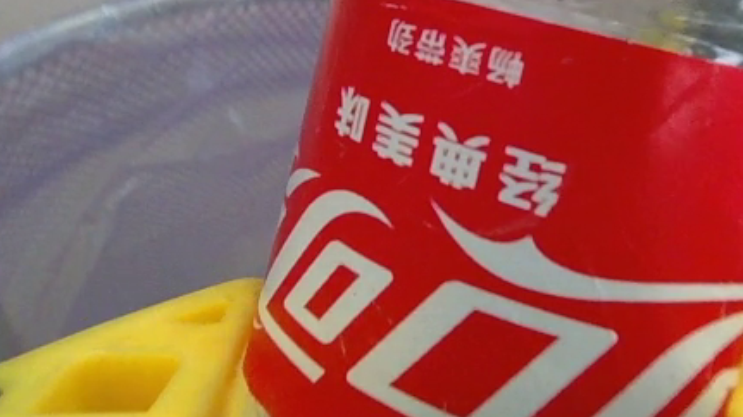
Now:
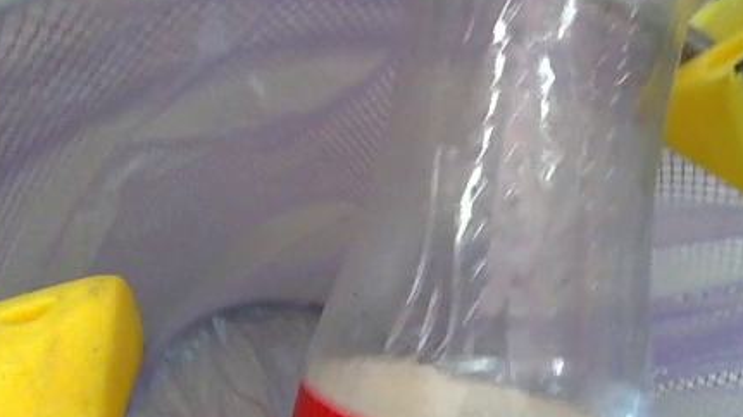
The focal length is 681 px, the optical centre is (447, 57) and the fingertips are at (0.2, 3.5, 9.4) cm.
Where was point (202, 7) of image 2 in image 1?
[192, 53]
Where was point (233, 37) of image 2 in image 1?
[216, 77]
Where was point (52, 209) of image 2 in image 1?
[56, 222]
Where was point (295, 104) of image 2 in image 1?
[267, 133]
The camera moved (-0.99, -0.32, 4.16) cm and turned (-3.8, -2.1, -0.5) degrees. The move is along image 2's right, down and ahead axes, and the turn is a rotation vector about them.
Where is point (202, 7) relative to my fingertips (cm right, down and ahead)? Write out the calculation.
Same point in image 1: (192, 53)
Lens distortion: small
Without the rotation = (192, 53) rotated by (3.8, 2.1, 0.5) degrees = (220, 6)
Shift in x = 220 − 202 = 18 px
Pixels from centre = 220 − 447 = -227 px
Depth = (focal length × move right − pixels from centre × move ahead) / shift = (681 × (-0.99) − (-227) × 4.16) / 18 = (-674.19 − (-944.32)) / 18 = 270.13 / 18 = 15.0 cm
Right of the camera = (x − centre x) × depth / focal length = (202 − 447) × 15.0 / 681 = -5.4 cm
Down from the camera = (y − centre y) × depth / focal length = (7 − 57) × 15.0 / 681 = -1.1 cm
Offset = (right, down, depth) − fingertips = (-5.4, -1.1, 15.0) − (0.2, 3.5, 9.4) = (-5.6, -4.6, 5.6) cm
Between the fingers? no
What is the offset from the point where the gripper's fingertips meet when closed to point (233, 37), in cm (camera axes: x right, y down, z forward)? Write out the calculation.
Same point in image 1: (216, 77)
Lens distortion: small
Without the rotation = (216, 77) rotated by (3.8, 2.1, 0.5) degrees = (243, 30)
Shift in x = 243 − 233 = 10 px
Pixels from centre = 243 − 447 = -204 px
Depth = (focal length × move right − pixels from centre × move ahead) / shift = (681 × (-0.99) − (-204) × 4.16) / 10 = (-674.19 − (-848.64)) / 10 = 174.45 / 10 = 17.4 cm
Right of the camera = (x − centre x) × depth / focal length = (233 − 447) × 17.4 / 681 = -5.5 cm
Down from the camera = (y − centre y) × depth / focal length = (37 − 57) × 17.4 / 681 = -0.5 cm
Offset = (right, down, depth) − fingertips = (-5.5, -0.5, 17.4) − (0.2, 3.5, 9.4) = (-5.7, -4.0, 8.0) cm
Between the fingers? no
